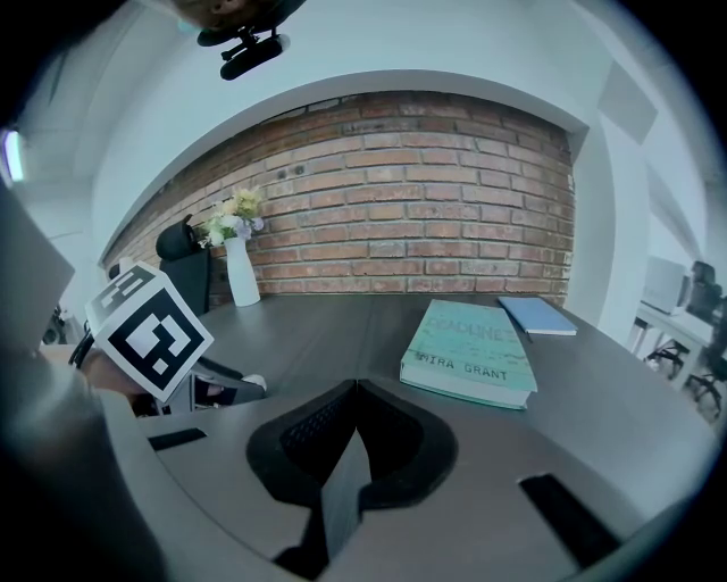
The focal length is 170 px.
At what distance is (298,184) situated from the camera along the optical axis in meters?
0.518

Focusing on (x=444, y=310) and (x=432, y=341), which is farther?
(x=444, y=310)

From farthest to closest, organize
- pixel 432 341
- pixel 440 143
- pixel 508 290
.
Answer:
pixel 508 290, pixel 440 143, pixel 432 341

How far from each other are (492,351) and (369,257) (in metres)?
0.442

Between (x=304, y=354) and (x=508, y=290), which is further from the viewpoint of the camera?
(x=508, y=290)

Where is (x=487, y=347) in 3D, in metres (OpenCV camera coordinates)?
(0.188, 0.080, 0.215)

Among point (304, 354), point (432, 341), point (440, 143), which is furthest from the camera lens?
point (440, 143)

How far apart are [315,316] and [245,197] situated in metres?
0.434

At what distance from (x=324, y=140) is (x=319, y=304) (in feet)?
1.814

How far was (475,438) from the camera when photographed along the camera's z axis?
0.126 metres

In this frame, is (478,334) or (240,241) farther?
(240,241)

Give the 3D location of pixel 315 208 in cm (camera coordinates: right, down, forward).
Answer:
(-15.4, -28.7, 53.8)

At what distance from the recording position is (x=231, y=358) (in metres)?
0.275

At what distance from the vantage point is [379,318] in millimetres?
410

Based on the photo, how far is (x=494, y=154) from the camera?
391 millimetres

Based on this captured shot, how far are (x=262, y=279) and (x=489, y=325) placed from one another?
0.747 meters

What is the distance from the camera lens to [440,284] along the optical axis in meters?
0.552

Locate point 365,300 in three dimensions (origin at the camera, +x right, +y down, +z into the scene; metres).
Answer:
(0.014, 0.023, 0.533)

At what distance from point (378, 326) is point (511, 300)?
427 mm

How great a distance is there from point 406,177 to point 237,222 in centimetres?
54.0

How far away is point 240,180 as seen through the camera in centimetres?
53.2

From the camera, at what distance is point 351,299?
0.553 m

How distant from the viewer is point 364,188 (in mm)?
497
